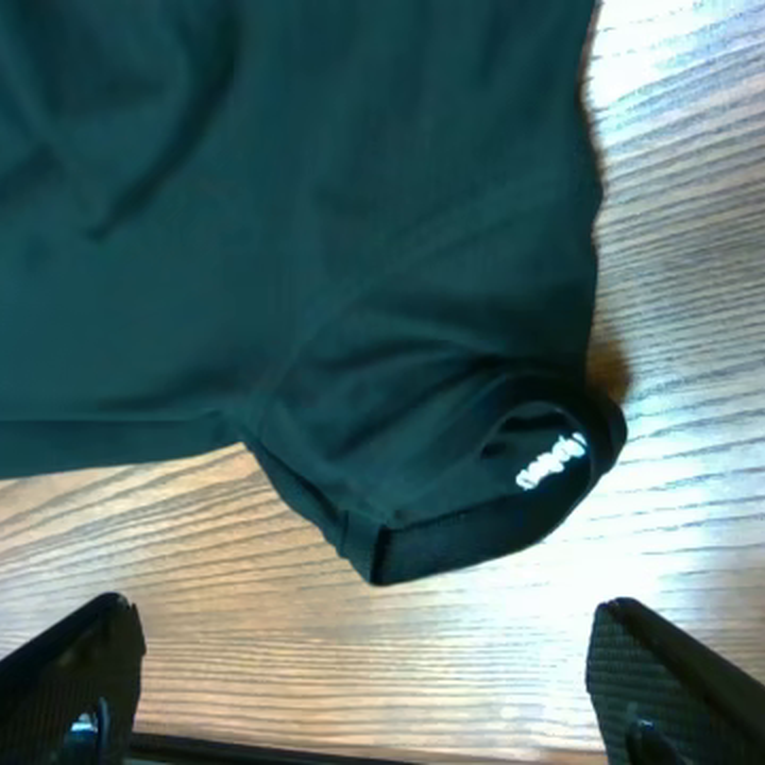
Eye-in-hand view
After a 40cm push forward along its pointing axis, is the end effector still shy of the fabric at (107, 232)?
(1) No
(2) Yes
1

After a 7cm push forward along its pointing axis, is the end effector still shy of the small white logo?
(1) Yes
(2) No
1

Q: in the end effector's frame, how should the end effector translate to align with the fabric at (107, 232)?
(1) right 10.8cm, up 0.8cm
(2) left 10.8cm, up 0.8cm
2

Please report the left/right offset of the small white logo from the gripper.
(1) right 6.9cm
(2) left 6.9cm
1

